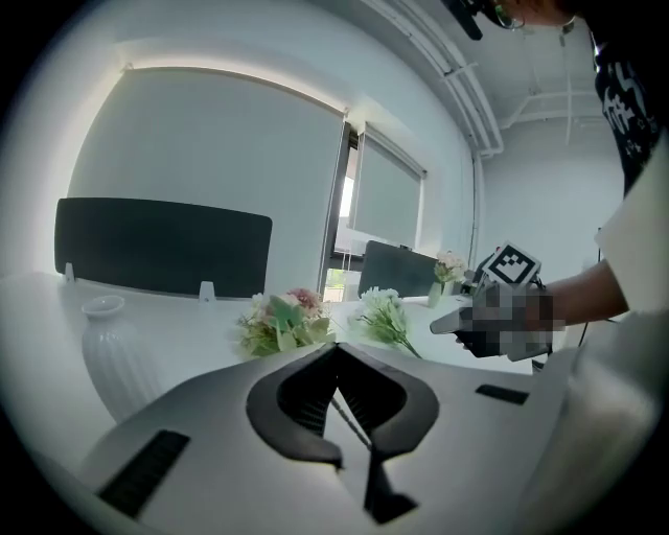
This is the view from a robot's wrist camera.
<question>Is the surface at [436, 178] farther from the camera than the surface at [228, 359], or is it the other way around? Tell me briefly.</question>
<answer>The surface at [436, 178] is the farther one.</answer>
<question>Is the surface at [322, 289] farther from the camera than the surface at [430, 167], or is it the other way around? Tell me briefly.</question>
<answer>The surface at [430, 167] is the farther one.</answer>
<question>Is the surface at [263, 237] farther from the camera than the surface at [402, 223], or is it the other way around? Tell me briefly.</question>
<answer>The surface at [402, 223] is the farther one.</answer>
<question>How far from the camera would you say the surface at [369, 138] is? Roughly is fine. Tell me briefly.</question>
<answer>The camera is 32 inches from the surface at [369, 138].</answer>
